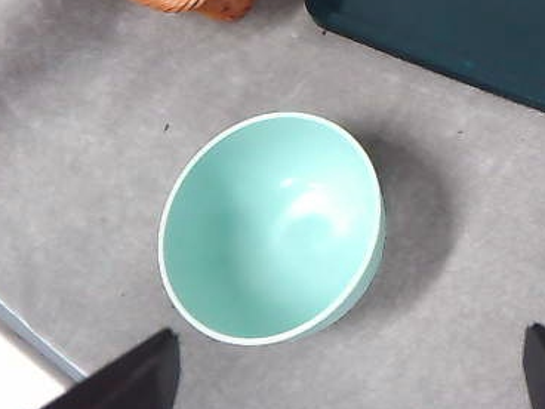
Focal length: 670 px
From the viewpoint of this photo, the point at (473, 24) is 375 mm away.
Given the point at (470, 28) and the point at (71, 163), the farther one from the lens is the point at (71, 163).
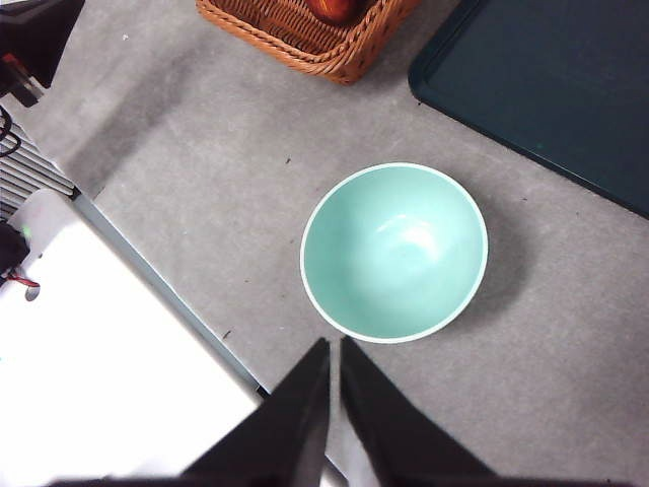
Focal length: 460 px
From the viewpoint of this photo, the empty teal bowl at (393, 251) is 342 mm away.
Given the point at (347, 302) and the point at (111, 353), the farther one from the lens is the point at (111, 353).
